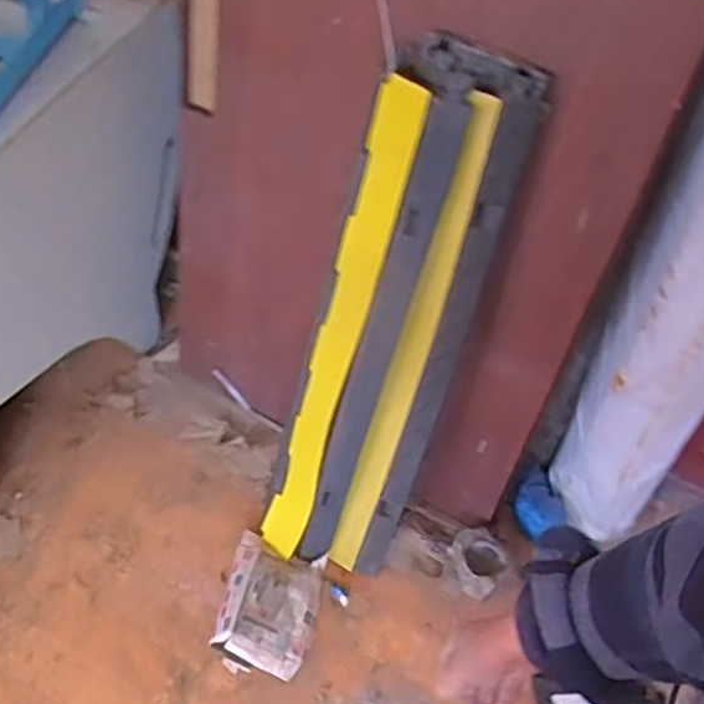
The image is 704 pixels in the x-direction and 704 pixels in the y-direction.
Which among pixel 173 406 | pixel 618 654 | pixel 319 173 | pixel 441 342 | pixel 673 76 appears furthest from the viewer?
pixel 173 406

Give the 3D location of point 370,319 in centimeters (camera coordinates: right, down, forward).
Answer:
(3.1, -4.7, 134.2)

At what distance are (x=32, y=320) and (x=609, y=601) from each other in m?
1.512

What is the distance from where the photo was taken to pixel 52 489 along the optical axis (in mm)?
1649

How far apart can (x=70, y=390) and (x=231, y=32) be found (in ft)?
2.910

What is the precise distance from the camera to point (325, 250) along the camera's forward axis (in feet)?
5.553

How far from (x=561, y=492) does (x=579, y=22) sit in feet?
3.059

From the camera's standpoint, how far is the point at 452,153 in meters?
1.152

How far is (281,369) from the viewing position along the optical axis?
1.799 meters

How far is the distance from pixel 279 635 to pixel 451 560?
0.396 meters

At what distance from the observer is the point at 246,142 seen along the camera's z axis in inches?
62.66

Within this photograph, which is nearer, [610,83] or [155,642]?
[610,83]

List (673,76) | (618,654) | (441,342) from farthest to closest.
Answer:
(441,342) → (673,76) → (618,654)

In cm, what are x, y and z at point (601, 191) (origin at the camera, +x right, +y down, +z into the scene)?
(42.1, -25.9, 137.0)

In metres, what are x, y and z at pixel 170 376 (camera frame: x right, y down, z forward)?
(-0.439, 0.070, 1.866)

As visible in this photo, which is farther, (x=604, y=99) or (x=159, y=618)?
(x=159, y=618)

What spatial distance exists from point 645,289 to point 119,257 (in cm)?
110.9

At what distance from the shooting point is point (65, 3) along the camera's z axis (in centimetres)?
157.2

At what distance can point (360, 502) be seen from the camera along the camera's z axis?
59.89 inches

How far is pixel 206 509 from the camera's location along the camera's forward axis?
163.5 cm

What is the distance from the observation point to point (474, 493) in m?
1.575

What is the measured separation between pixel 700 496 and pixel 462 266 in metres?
0.967

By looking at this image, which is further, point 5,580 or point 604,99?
point 5,580
